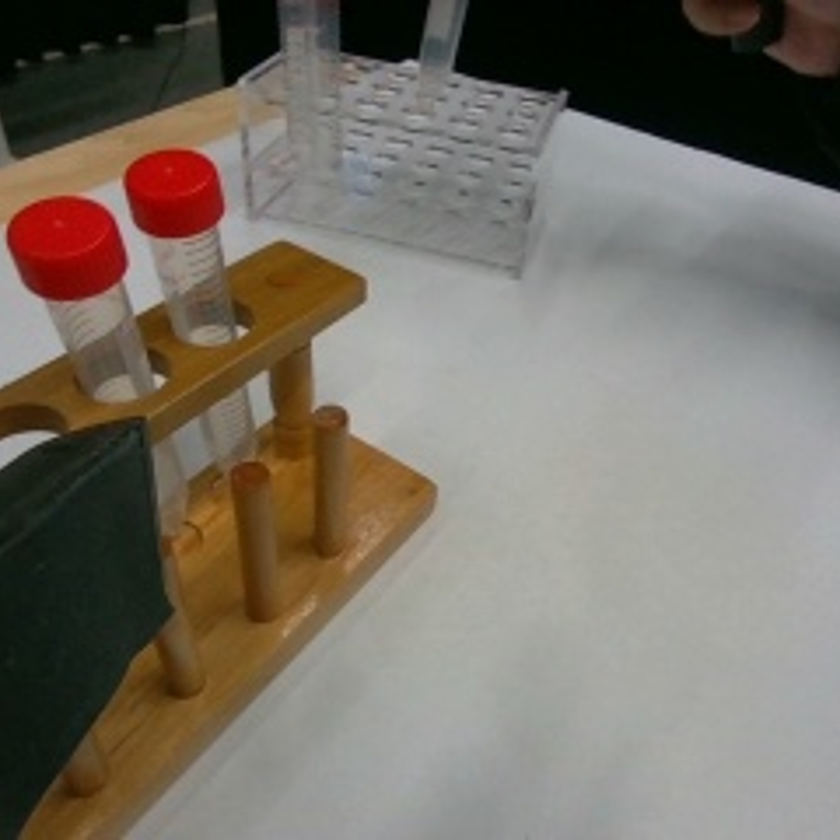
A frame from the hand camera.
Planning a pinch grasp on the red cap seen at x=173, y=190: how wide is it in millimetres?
20 millimetres
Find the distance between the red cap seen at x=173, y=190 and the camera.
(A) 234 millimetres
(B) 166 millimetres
B
